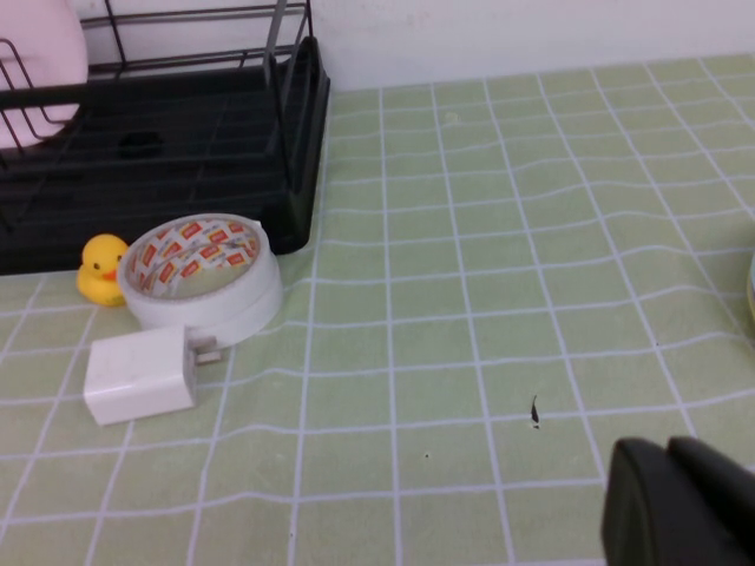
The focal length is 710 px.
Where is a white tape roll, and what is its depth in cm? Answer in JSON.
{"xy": [201, 271], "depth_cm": 47.5}
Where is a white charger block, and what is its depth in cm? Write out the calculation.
Pixel: (139, 372)
Edges: (132, 334), (148, 415)
Apparent span = √((148 − 132)² + (415 − 334)²) = 83 px
Physical span ≈ 4.4 cm
Depth = focal length × physical span ÷ apparent span = 710 × 4.4 ÷ 83 = 37.6 cm
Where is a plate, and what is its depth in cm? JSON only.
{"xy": [43, 28], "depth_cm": 57.2}
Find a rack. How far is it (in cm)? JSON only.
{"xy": [174, 136], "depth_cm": 58.0}
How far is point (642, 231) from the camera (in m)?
0.46
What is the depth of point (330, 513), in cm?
33.0
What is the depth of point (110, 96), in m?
0.42
